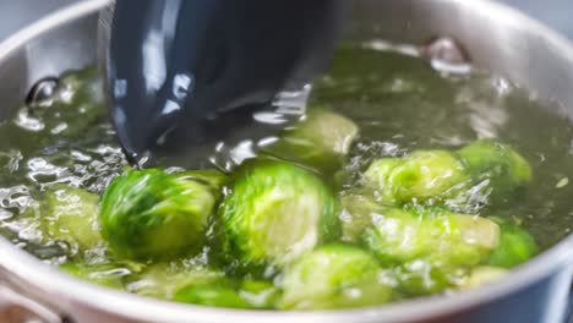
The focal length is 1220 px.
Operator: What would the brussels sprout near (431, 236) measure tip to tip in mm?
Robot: In the real world, the longest dimension of the brussels sprout near (431, 236) is about 39 mm.
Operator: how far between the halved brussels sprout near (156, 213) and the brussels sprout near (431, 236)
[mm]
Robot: The distance from the halved brussels sprout near (156, 213) to the brussels sprout near (431, 236) is 80 mm.
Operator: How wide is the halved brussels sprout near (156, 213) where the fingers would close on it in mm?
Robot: The halved brussels sprout near (156, 213) is roughly 33 mm across.
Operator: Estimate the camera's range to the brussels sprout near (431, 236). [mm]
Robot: The estimated depth of the brussels sprout near (431, 236) from the camera is 355 mm.
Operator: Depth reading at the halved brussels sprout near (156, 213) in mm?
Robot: The halved brussels sprout near (156, 213) lies at roughly 356 mm from the camera.
